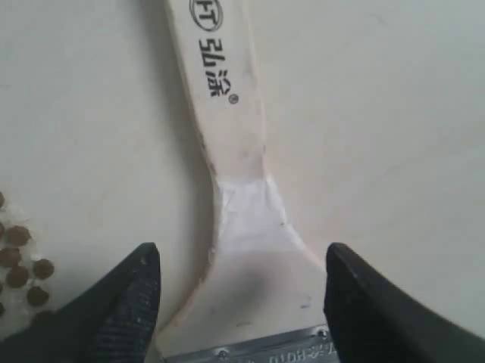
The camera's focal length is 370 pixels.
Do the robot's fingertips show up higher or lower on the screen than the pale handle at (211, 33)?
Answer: lower
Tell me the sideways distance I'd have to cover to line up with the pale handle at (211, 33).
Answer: 0.01 metres to the left
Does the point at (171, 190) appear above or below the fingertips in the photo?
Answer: above
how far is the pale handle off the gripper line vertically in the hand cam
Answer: 0.07 metres up
